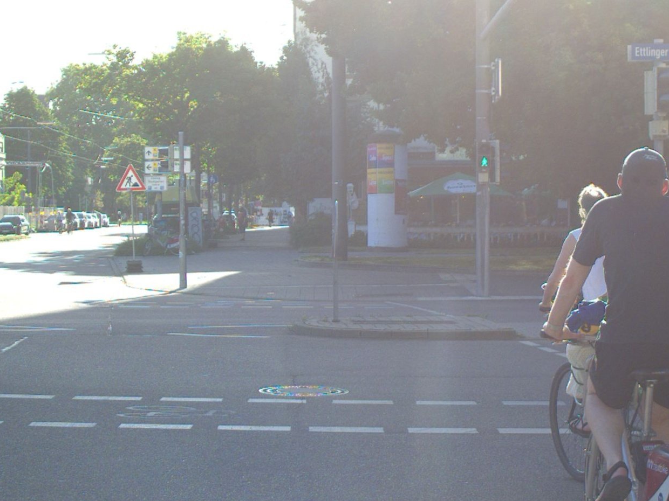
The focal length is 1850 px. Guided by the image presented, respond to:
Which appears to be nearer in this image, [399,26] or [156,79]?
[399,26]

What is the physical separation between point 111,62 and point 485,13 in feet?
116

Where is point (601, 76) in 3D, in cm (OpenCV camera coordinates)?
(596, -385, 4127)

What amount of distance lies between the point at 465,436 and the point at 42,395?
12.8ft

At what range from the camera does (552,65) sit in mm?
41192

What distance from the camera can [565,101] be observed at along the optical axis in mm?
41678

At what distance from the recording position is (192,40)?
72851 mm

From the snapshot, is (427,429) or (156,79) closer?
(427,429)

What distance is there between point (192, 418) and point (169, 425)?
18.7 inches

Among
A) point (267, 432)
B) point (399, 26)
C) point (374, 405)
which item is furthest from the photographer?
point (399, 26)

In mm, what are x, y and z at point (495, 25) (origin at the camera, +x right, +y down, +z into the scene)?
(3646, -5093, 42044)

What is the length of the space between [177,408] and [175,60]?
5951 centimetres

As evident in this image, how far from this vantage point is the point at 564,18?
41.6m

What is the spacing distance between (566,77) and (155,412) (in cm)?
2795

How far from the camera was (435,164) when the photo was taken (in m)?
77.8

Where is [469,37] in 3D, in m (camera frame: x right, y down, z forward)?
(3.10, -4.86, 42.64)

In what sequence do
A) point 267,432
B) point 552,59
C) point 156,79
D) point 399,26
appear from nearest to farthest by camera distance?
point 267,432 → point 552,59 → point 399,26 → point 156,79

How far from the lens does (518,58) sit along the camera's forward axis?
37.3m

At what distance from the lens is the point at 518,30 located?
41537 mm

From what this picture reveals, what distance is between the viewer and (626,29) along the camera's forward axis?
131 feet

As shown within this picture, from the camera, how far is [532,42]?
136 feet

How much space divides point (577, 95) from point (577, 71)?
93 cm

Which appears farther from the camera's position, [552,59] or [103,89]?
[103,89]
